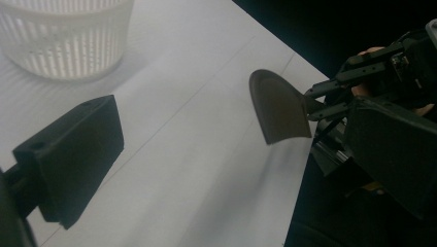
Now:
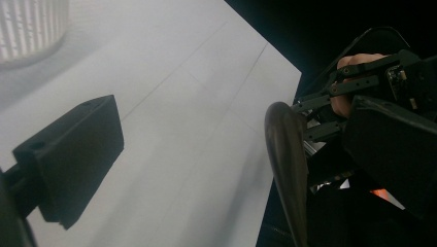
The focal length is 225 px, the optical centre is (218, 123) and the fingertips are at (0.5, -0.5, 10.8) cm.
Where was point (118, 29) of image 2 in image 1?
[163, 48]
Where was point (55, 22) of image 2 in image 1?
[115, 45]
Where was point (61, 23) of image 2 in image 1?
[120, 46]
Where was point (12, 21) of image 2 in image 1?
[87, 47]
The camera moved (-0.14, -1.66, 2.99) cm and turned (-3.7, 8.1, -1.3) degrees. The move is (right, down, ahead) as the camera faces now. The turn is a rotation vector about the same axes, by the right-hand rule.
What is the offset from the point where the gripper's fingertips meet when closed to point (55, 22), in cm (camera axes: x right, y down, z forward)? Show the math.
Same point in image 1: (115, 45)
Lens distortion: small, but the shift is too small to rely on once the turn is undone
Depth by eye ≈ 20.0 cm
Right of the camera ≈ -14.7 cm
Down from the camera ≈ -9.2 cm
Offset = (right, down, depth) − fingertips = (-14.7, -9.2, 20.0) − (0.5, -0.5, 10.8) = (-15.2, -8.7, 9.2) cm
Between the fingers? no
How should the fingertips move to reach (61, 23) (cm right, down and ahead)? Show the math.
Same point in image 1: (120, 46)
Lens distortion: small, but the shift is too small to rely on once the turn is undone
Depth by eye ≈ 21.1 cm
Right of the camera ≈ -15.0 cm
Down from the camera ≈ -9.6 cm
Offset = (right, down, depth) − fingertips = (-15.0, -9.6, 21.1) − (0.5, -0.5, 10.8) = (-15.5, -9.1, 10.3) cm
Between the fingers? no
